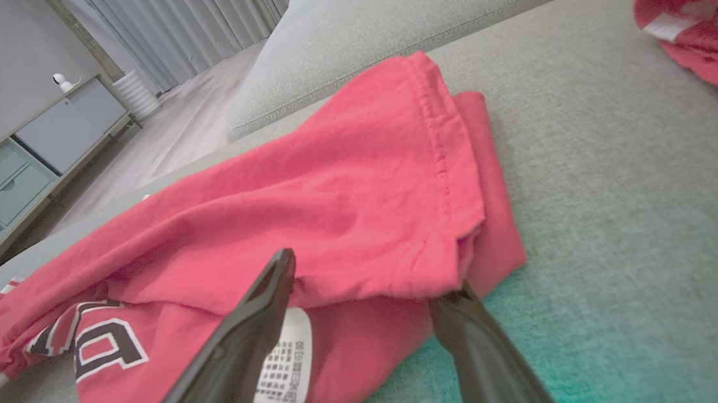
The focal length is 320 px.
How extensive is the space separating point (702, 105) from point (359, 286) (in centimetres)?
15.8

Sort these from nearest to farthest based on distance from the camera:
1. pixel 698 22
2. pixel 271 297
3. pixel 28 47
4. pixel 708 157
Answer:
pixel 271 297
pixel 708 157
pixel 698 22
pixel 28 47

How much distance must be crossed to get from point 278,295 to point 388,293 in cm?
3.2

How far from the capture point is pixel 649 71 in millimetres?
156

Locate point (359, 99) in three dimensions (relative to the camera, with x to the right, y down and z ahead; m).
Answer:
(0.000, -0.055, 0.177)

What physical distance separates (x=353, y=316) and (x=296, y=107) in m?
0.445

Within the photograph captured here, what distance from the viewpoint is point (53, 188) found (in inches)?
72.36

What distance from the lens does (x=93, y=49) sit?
269.4 cm

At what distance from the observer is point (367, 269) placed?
0.105m

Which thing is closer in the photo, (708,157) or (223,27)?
(708,157)

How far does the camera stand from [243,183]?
6.78 inches

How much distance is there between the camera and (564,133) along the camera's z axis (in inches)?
5.73

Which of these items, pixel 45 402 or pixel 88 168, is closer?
pixel 45 402

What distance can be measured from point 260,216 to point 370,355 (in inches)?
3.13

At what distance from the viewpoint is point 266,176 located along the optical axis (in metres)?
0.169

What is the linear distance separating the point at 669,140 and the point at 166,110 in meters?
3.337

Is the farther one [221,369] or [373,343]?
[373,343]

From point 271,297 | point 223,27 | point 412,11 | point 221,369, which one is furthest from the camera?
point 223,27

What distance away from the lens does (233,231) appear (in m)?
0.146

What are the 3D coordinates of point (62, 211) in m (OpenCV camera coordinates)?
(-1.891, 0.061, 1.944)

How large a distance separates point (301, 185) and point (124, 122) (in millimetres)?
3081

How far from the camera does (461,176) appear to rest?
12.3 centimetres

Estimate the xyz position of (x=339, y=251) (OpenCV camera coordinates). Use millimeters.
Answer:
(-7, 19, 117)
